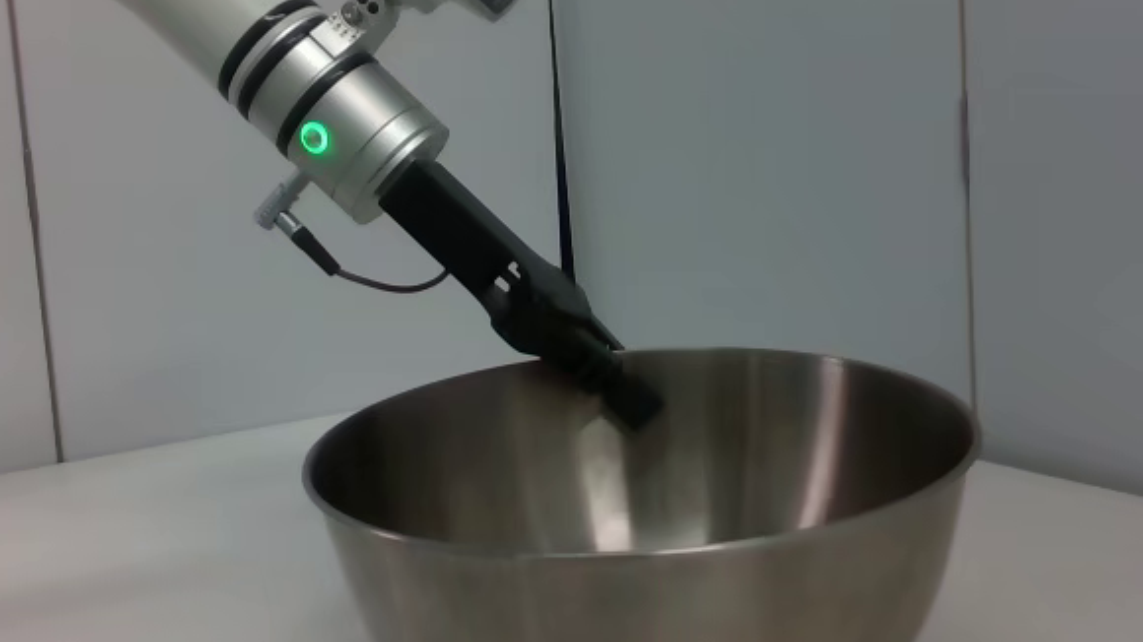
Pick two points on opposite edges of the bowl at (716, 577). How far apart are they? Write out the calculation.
Real size ≈ 18.9 cm
Edges: (337, 549), (948, 549)
Size in the image = 948 - 337 = 611 px
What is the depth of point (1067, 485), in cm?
64.2
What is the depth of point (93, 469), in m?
0.813
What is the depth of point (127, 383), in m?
0.847
